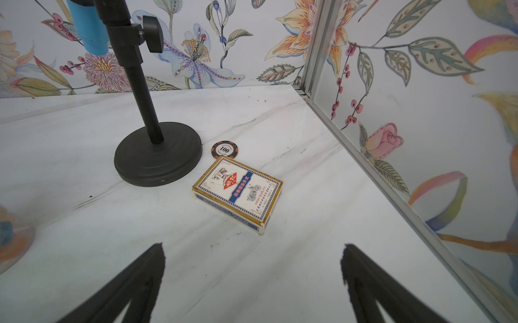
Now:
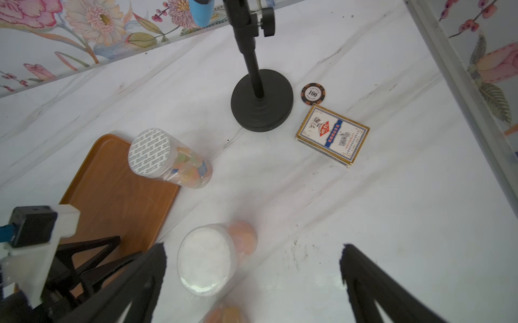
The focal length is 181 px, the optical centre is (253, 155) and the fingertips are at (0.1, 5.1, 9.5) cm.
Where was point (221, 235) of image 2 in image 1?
out of view
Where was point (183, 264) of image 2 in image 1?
out of view
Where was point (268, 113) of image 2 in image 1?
[163, 160]
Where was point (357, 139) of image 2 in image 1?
[270, 193]
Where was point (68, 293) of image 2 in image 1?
out of view
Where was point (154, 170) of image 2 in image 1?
out of view
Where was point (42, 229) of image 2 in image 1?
out of view
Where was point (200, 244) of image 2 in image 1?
out of view
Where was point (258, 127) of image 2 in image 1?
[144, 177]
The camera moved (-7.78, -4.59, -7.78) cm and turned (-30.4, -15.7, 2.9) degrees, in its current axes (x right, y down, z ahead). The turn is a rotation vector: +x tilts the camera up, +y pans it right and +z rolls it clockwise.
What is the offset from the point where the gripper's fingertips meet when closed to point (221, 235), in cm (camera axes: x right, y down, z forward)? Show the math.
In image 1: out of view, so can't triangulate
Depth ~ 16.4 cm
Right of the camera ~ -2.9 cm
Down from the camera ~ 6.8 cm
From the fingertips = (right, down, depth) - fingertips = (-2.9, 6.8, 16.4) - (0.1, 5.1, 9.5) = (-3.0, 1.7, 6.9) cm
Would closing now pinch that exact spot? no
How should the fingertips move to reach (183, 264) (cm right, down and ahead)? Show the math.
In image 1: out of view, so can't triangulate
Depth ~ 16.1 cm
Right of the camera ~ -6.2 cm
Down from the camera ~ 9.2 cm
From the fingertips = (right, down, depth) - fingertips = (-6.2, 9.2, 16.1) - (0.1, 5.1, 9.5) = (-6.3, 4.1, 6.6) cm
Would closing now pinch that exact spot? no
